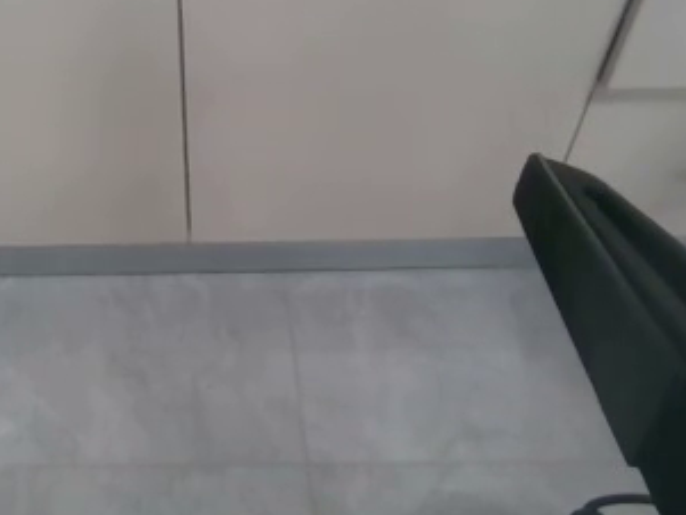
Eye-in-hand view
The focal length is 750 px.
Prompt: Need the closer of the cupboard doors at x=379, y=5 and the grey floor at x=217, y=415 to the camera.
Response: the cupboard doors

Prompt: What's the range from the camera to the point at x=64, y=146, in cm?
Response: 75.2 cm

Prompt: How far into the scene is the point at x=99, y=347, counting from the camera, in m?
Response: 0.899 m

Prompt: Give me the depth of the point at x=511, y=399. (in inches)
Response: 36.5 in

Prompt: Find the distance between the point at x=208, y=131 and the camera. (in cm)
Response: 77.2 cm

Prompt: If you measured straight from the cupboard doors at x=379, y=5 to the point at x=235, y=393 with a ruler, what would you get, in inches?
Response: 18.3 in

